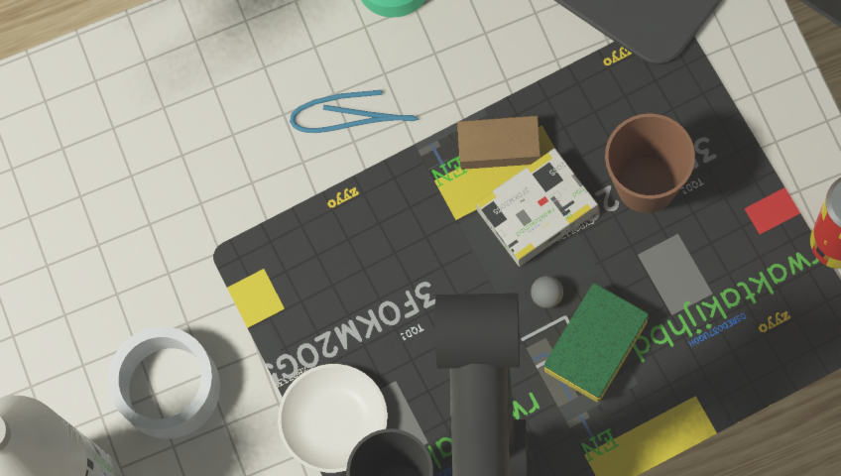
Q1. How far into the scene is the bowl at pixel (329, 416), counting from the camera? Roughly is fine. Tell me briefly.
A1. Estimated at 6 ft.

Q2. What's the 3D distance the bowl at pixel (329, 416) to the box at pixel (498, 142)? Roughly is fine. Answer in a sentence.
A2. The distance is about 1 ft.

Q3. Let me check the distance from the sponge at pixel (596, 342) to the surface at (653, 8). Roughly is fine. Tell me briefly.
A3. Best guess: 1 ft.

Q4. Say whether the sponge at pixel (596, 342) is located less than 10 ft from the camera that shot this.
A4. Yes.

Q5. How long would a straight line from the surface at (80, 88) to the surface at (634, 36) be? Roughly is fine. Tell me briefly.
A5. Close to 2 ft.

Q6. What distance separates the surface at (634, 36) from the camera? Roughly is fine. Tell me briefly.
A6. 7 ft or so.

